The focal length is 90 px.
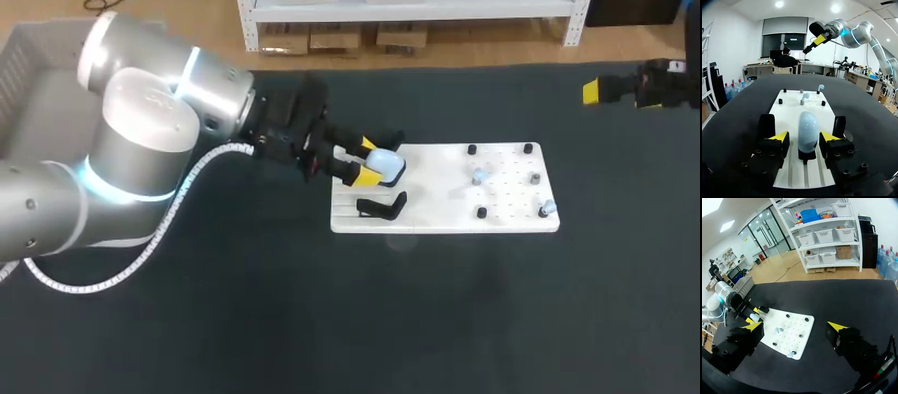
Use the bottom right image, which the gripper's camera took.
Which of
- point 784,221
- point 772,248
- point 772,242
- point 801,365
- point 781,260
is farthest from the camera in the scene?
point 772,248

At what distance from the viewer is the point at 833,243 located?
1.115m

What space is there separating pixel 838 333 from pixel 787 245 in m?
3.856

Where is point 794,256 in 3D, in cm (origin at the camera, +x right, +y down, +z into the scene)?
(-19.8, -134.5, 273.4)

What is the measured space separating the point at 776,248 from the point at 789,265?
1.881 m

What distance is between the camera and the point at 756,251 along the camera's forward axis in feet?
12.268

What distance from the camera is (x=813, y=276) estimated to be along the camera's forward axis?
1.675 m

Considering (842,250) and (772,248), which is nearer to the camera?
(842,250)

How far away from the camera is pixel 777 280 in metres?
2.087

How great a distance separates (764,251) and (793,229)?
3274mm

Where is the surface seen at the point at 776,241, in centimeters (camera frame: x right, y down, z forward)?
(-93.2, -216.3, 287.8)

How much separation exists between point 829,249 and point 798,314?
4.879 feet

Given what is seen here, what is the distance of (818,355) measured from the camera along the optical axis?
204 mm

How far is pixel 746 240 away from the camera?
10.472ft

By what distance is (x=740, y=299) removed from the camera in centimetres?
33.7

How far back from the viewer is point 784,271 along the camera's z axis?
2256 millimetres

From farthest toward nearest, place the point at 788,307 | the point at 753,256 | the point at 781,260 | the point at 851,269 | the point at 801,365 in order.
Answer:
the point at 753,256 > the point at 781,260 > the point at 851,269 > the point at 788,307 > the point at 801,365

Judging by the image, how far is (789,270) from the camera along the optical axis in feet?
7.188

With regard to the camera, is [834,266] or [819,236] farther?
[834,266]

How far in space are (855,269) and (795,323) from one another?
5.380 feet

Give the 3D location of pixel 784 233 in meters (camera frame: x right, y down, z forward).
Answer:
(-0.618, -2.509, 2.757)

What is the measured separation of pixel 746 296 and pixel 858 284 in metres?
0.721

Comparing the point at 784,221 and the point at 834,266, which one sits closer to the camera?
the point at 784,221
